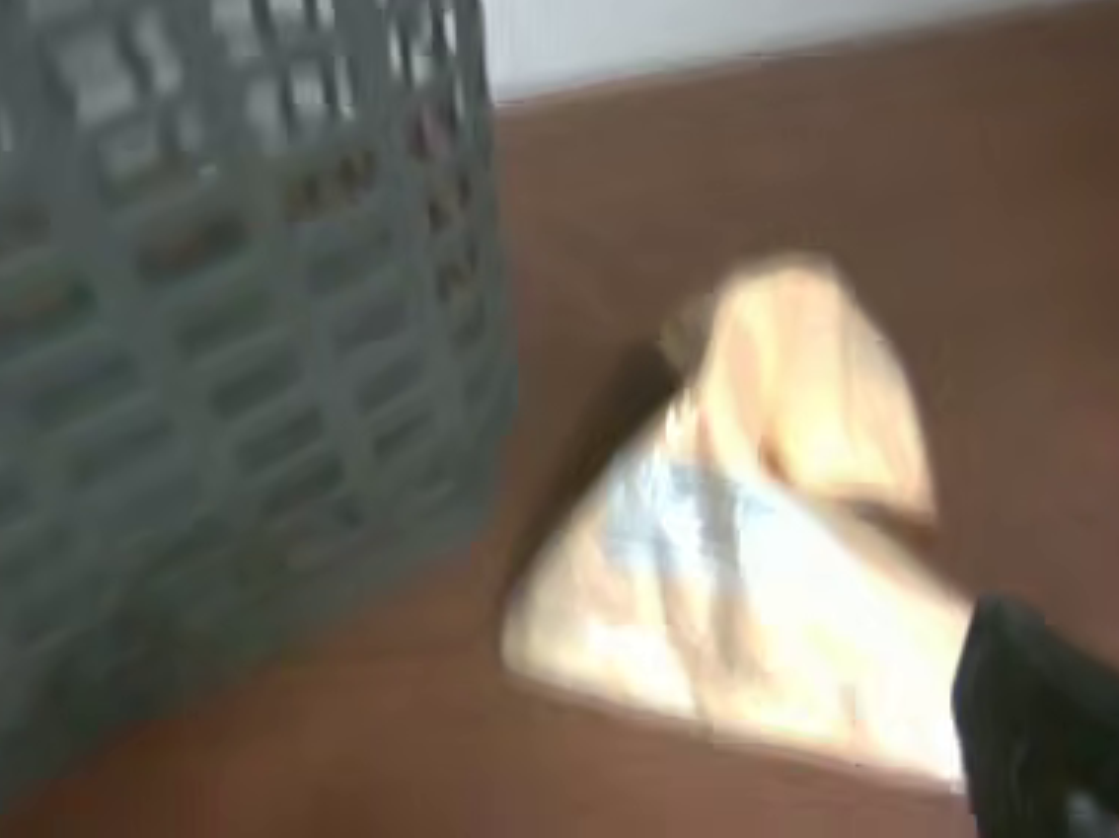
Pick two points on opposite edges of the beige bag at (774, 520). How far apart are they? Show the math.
Actual span ~ 15.2 cm
Edges: (726, 736), (830, 271)
Span in pixels = sqrt((830 - 726)**2 + (736 - 271)**2) = 476 px
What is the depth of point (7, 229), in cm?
19.7
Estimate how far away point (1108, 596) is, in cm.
28.9
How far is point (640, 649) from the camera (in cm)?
27.8
